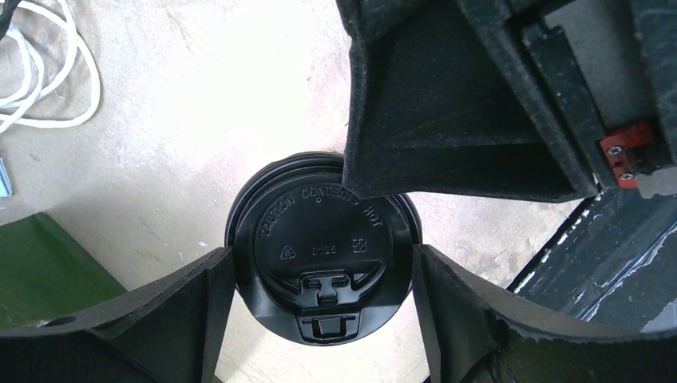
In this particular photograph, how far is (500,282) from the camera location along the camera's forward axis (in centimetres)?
28.5

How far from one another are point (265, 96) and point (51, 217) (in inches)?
7.72

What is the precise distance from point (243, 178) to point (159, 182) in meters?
0.06

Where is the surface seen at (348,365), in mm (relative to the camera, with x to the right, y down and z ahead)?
(4, 153, 308)

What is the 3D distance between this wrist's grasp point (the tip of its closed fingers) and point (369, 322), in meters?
0.04

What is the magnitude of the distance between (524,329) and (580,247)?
0.26m

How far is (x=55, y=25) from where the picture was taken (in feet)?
0.75

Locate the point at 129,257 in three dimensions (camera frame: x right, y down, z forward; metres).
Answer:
(-0.174, 0.051, 0.276)

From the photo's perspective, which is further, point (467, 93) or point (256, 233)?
point (256, 233)

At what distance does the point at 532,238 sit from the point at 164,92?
30.0 centimetres

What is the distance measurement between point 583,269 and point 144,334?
313 mm

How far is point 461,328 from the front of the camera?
97 millimetres

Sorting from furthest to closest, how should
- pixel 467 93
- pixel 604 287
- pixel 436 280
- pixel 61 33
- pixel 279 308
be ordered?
pixel 604 287 > pixel 61 33 > pixel 279 308 > pixel 436 280 > pixel 467 93

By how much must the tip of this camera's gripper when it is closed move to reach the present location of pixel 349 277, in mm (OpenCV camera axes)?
(10, 11, 2)

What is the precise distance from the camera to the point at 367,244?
0.15m

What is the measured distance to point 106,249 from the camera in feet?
0.90

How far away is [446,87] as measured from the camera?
0.253 feet

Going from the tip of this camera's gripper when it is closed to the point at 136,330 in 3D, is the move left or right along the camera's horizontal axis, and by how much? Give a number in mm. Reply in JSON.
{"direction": "left", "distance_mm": 39}

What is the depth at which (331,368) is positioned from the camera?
30.8cm

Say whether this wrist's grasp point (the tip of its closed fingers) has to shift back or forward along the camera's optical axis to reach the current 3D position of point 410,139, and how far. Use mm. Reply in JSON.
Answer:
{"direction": "back", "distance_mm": 57}

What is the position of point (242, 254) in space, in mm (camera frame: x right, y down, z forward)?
(-43, 25, 144)

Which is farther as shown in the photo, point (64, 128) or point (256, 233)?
point (64, 128)

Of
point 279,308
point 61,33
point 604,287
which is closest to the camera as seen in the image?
point 279,308

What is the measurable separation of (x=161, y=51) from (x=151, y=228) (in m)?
0.13

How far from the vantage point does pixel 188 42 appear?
0.23m

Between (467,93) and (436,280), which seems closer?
(467,93)

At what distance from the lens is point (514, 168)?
9.0 cm
